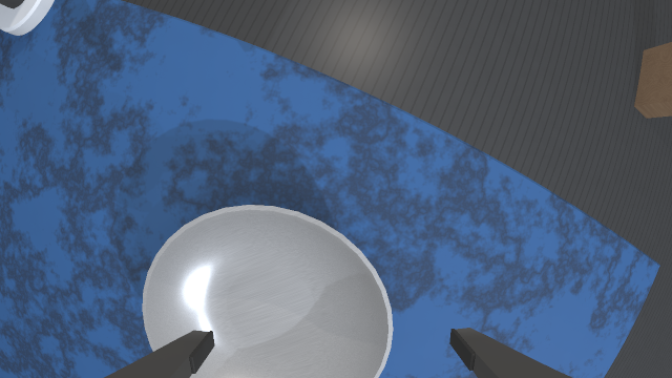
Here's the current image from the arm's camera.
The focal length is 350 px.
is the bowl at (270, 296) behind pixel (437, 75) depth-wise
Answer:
No
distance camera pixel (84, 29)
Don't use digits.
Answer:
Two hundred thirty-five millimetres
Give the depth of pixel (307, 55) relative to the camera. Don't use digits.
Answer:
One thousand fifty-seven millimetres
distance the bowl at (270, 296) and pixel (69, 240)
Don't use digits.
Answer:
One hundred ninety-four millimetres
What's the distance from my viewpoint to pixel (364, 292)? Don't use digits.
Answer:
Two hundred thirty-six millimetres
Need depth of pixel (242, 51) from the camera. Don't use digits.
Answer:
Two hundred forty-four millimetres
